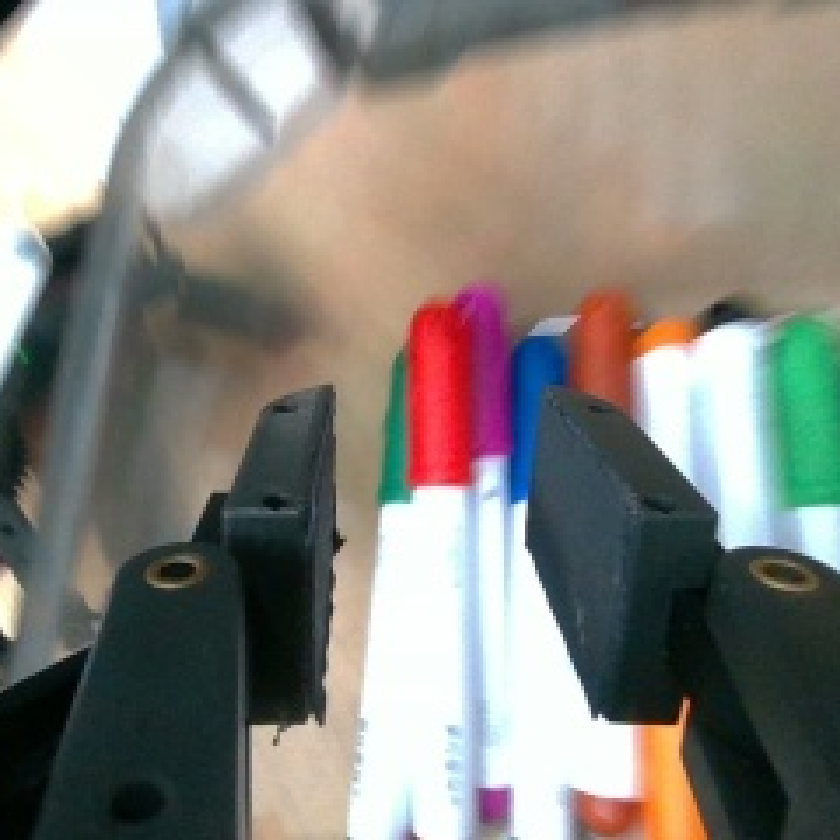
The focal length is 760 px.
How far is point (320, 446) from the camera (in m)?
0.090
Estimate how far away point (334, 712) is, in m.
0.229
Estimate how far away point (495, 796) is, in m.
0.185
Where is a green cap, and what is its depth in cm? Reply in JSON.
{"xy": [817, 435], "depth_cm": 17.4}
